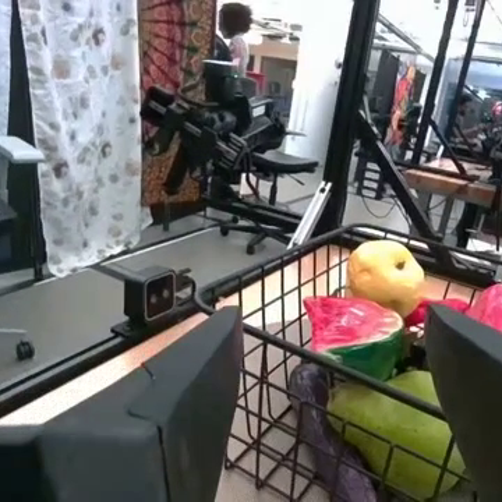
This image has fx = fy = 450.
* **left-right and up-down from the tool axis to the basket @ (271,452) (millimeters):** left by 27; down by 194
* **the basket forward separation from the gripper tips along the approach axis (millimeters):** 153
